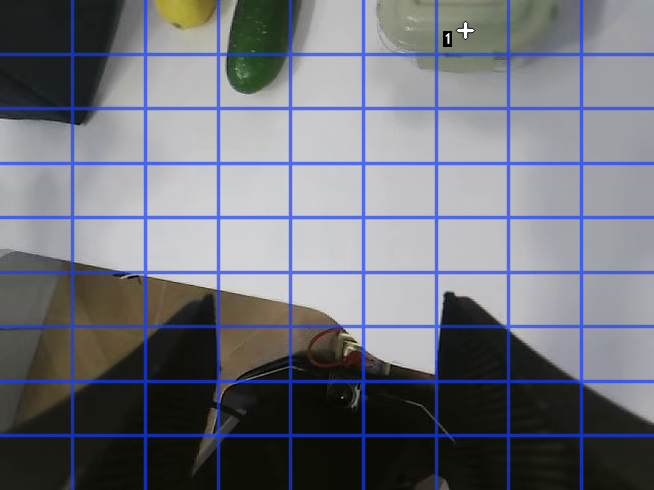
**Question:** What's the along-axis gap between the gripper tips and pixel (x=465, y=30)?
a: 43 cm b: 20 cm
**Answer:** b

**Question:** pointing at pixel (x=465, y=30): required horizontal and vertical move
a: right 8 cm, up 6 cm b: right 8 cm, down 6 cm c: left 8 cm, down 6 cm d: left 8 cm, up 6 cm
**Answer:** a

